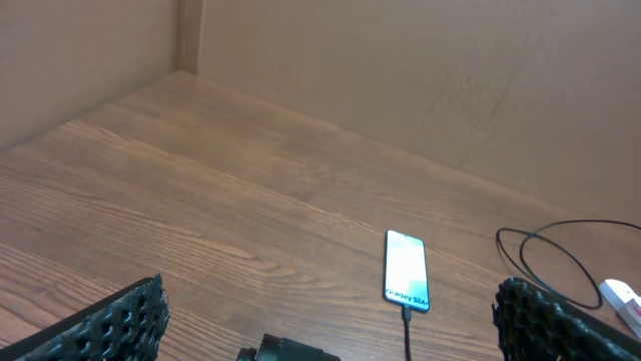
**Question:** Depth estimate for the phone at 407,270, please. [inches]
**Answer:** Maybe 21.9 inches.

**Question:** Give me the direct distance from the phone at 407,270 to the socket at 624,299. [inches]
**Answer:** ~17.6 inches

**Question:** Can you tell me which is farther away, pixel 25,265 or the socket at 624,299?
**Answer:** The socket at 624,299 is further away.

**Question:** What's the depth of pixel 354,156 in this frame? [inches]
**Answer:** I'd say 32.4 inches.

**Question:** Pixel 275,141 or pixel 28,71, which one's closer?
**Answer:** The closer one is pixel 28,71.

